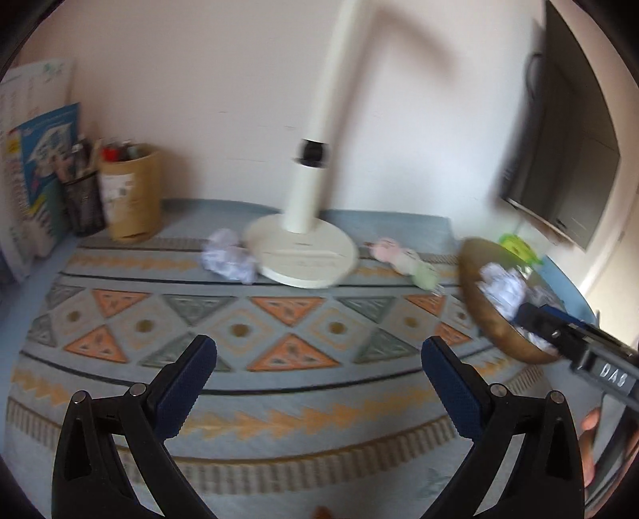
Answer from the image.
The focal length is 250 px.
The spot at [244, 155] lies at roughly 33.2 centimeters from the camera.
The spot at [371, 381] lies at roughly 19.8 centimeters from the camera.
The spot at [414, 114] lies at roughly 33.6 centimeters from the camera.
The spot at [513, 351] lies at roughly 23.0 centimeters from the camera.
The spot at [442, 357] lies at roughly 8.2 centimeters from the camera.
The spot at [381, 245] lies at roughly 35.4 centimeters from the camera.
